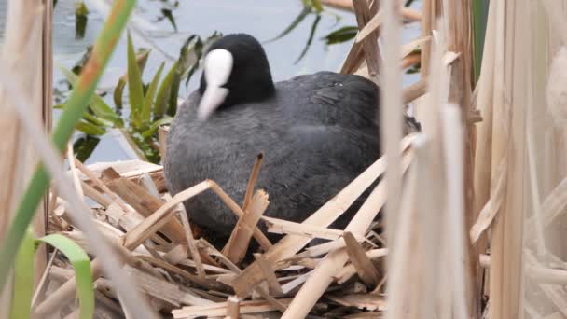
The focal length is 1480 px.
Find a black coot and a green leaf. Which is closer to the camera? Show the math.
Black coot: pixel (272, 125), depth ≈ 149.7 cm
Green leaf: pixel (134, 85), depth ≈ 192.6 cm
Compare the depths: 149.7 < 192.6
Answer: black coot
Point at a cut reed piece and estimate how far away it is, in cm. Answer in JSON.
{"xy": [317, 220], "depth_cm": 136.4}
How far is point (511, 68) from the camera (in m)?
1.095
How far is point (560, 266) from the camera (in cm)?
118.1
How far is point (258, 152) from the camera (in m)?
1.470
